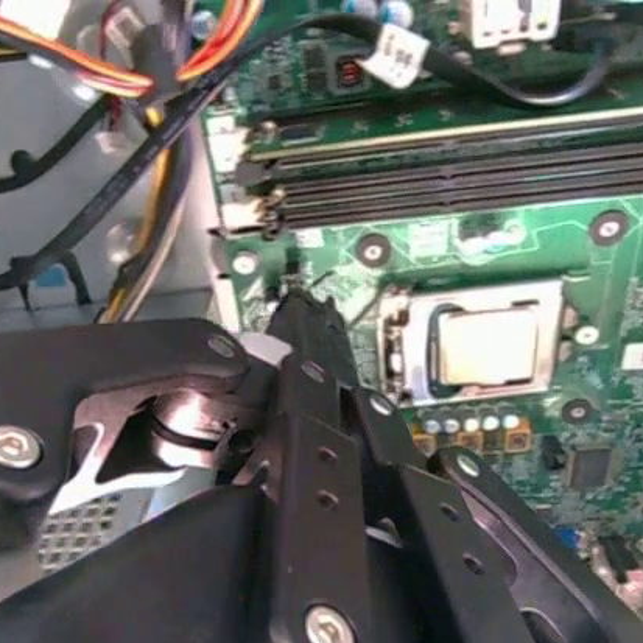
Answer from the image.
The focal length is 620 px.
**Question:** What distance is the white label at (396,61) from the camera at?
A. 35.9 centimeters B. 16.0 centimeters C. 24.0 centimeters D. 53.8 centimeters
**Answer:** B

**Question:** Estimate the white label at (396,61)'s real width, not how big it looks in the image.
**Answer:** 1.4 centimeters

